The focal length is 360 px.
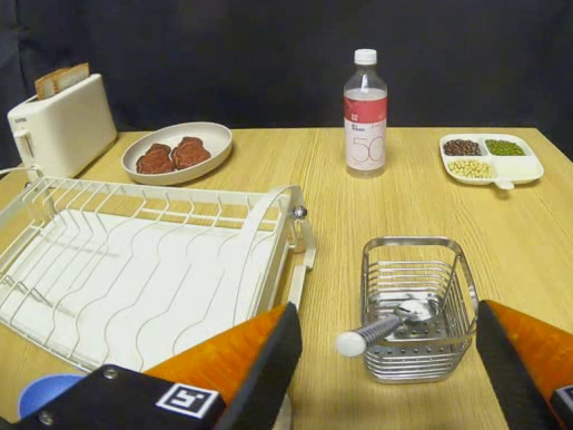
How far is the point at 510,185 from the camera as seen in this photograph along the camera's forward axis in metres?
0.394

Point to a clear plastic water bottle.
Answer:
[365, 113]

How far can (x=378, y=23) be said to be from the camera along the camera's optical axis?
571 mm

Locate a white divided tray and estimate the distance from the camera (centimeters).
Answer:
(492, 159), 45.5 centimeters

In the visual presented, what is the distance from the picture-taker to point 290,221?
0.336 m

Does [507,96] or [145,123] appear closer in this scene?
[507,96]

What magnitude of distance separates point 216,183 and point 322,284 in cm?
26.7

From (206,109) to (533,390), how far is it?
808 mm

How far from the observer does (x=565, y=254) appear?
0.300 metres

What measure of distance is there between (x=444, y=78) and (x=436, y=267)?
0.529 metres

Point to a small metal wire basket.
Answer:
(417, 308)

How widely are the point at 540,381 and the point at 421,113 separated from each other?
69.7cm

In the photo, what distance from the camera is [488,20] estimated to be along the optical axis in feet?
1.671

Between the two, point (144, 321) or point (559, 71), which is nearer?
point (144, 321)

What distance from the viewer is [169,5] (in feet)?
2.052

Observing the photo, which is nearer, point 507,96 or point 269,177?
point 269,177

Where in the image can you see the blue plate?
[47, 393]

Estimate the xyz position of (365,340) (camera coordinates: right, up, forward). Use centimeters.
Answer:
(3.5, -7.2, 16.9)

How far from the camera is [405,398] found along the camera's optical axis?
23.3cm

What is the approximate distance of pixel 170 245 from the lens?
40.9 centimetres

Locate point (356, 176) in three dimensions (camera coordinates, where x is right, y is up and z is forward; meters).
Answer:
(0.098, 0.062, 0.503)

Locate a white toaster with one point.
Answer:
[61, 126]

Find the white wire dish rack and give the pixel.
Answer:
(130, 266)
